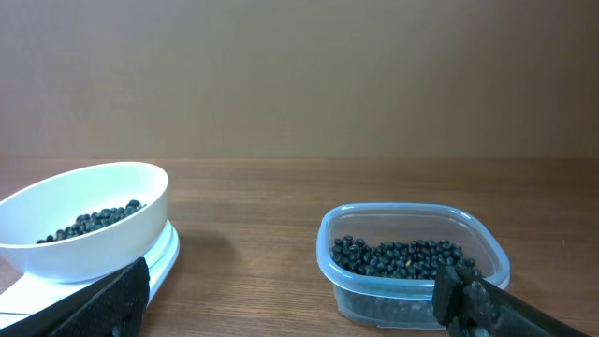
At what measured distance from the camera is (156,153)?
2.191ft

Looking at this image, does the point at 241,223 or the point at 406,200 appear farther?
the point at 406,200

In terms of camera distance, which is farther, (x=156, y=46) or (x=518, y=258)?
(x=156, y=46)

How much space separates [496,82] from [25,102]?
943 millimetres

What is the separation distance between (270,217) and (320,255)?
187 millimetres

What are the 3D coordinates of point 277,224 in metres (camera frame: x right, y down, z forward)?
(-0.027, 0.080, 0.434)

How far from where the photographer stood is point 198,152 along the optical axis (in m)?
0.656

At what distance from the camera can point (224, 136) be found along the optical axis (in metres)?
0.634

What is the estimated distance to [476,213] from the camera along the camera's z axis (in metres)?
0.437

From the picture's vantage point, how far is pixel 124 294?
81 mm

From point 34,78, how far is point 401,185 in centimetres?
75.4

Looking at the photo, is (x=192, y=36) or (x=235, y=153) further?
(x=235, y=153)

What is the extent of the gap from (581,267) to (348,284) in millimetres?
295

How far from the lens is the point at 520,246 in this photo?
371 mm

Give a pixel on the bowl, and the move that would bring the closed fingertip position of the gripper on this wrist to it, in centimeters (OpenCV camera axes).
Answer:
(84, 220), offset (-25.3, 2.8, 26.5)

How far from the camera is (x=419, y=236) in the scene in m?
0.334

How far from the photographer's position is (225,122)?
62.0 centimetres

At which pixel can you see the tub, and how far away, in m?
[411,267], 0.308 m

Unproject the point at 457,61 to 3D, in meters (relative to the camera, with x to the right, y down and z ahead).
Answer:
(0.283, -0.188, 0.530)
